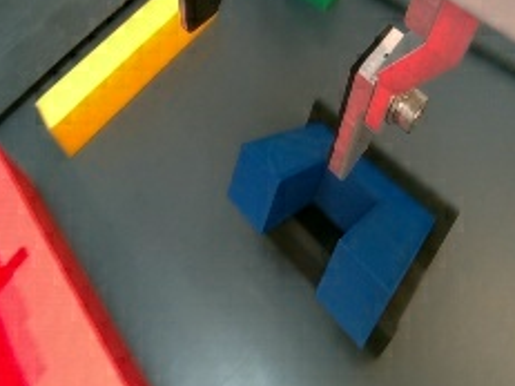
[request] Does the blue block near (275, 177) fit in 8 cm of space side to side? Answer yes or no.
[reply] Yes.
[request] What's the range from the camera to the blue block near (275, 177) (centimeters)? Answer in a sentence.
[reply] The blue block near (275, 177) appears at a camera distance of 19.7 cm.
